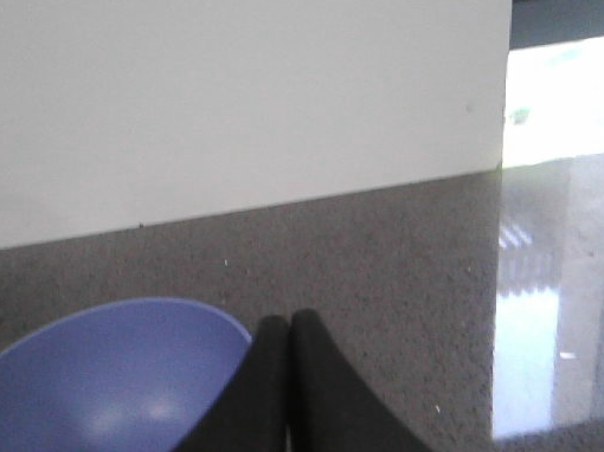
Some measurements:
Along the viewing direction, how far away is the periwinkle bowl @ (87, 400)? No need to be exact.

That's 33 cm.

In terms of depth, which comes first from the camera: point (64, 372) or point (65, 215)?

Point (64, 372) is closer to the camera.

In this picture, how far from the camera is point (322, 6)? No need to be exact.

Roughly 50 cm from the viewpoint.

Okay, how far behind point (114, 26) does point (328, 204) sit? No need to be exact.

By about 9 cm.

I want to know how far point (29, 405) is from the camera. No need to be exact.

31 cm.

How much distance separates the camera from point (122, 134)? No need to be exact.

It's roughly 53 cm from the lens.

